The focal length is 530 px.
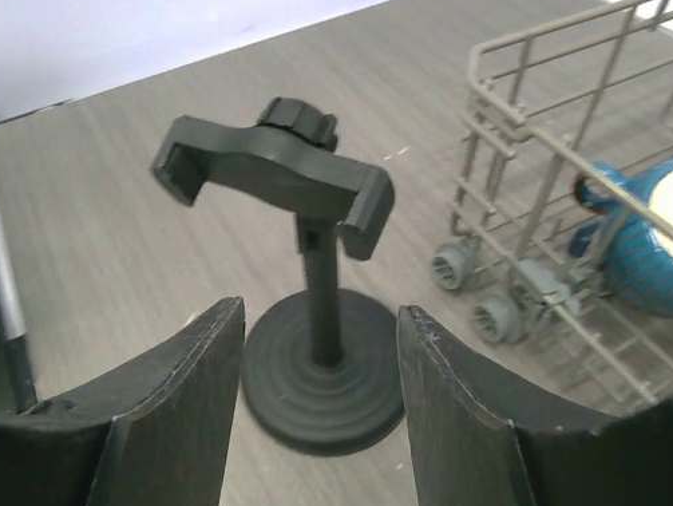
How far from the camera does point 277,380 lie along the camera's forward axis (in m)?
0.318

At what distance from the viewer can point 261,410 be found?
0.310 meters

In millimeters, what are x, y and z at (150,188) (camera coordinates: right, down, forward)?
(-160, -56, 448)

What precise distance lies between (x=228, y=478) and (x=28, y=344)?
17.3cm

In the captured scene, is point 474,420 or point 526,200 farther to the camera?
point 526,200

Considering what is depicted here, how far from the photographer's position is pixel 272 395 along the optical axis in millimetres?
314

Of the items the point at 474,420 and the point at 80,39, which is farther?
the point at 80,39

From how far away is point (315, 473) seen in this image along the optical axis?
0.296m

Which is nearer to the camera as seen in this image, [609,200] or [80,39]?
[609,200]

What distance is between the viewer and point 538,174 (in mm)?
446

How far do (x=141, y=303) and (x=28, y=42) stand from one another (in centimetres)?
35.9

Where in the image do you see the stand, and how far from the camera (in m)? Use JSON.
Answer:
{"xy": [323, 384], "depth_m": 0.315}

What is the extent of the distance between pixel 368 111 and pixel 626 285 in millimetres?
298

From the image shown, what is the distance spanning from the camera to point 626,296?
0.295 meters

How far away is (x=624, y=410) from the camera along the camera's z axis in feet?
1.033

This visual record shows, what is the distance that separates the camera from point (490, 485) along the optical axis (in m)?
0.065

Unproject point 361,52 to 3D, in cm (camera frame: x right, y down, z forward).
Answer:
(2.8, -21.9, 57.4)

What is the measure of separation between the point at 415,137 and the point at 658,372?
0.887ft
